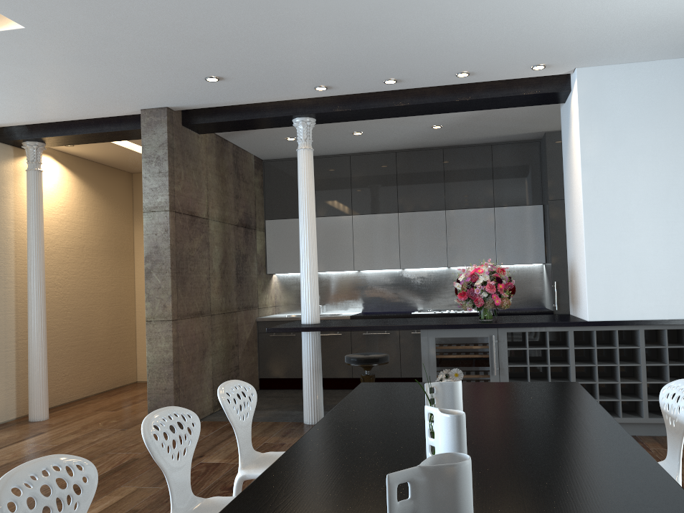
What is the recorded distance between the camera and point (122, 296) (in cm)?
880

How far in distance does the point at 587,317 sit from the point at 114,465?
152 inches

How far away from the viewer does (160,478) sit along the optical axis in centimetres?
442

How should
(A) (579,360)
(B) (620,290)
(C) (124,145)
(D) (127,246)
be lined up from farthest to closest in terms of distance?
(D) (127,246) → (C) (124,145) → (A) (579,360) → (B) (620,290)

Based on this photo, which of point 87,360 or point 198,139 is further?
point 87,360

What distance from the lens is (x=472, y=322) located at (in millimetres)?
5477

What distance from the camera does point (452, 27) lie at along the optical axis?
4.26 m

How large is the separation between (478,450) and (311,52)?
3363 mm

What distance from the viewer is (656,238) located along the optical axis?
197 inches

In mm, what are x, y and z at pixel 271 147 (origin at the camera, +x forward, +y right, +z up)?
(7809, -865, 1331)

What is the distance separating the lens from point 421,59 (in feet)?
15.9

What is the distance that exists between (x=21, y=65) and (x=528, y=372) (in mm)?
4588

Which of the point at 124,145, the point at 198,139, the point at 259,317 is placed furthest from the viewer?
the point at 259,317

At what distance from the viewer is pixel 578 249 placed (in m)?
5.42

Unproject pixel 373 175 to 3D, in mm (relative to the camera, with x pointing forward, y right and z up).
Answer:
(8213, 403, 1041)

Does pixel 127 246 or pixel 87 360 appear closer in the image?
pixel 87 360

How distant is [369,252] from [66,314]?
12.3 ft

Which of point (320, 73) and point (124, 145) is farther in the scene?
point (124, 145)

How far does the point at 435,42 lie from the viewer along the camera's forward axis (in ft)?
14.8

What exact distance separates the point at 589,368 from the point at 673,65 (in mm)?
2552

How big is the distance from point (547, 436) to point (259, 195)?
6.50 metres

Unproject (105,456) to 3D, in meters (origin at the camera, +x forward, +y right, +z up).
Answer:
(5.07, -1.88, -1.59)

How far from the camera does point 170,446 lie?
243cm
